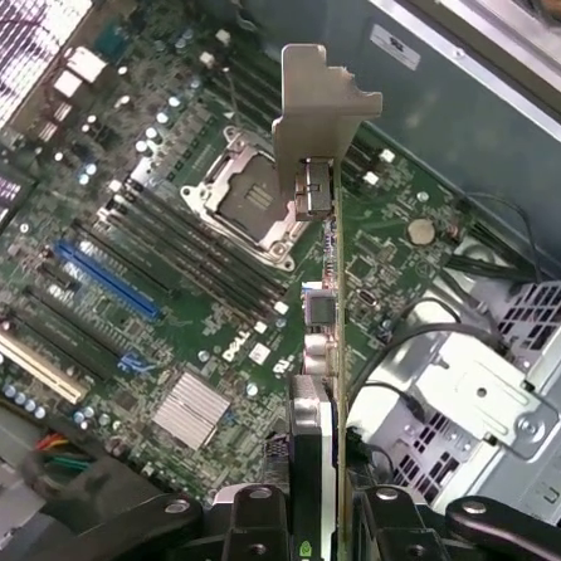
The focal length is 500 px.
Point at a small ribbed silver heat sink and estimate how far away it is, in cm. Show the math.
Pixel: (191, 409)
Endpoints: (174, 436), (208, 386)
Span in the image = √((208 − 174)² + (436 − 386)²) = 60 px
Actual span ≈ 4.5 cm
Distance from the camera = focal length × actual span ÷ span in the image = 500 × 4.5 ÷ 60 = 37.5 cm
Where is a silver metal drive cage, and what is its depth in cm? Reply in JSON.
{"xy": [494, 404], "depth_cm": 29.7}
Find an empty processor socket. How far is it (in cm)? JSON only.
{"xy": [248, 203], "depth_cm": 37.0}
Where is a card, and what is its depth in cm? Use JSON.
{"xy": [313, 416], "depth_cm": 13.9}
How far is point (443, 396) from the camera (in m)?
0.296
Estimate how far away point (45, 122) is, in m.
0.354
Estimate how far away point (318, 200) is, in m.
0.147
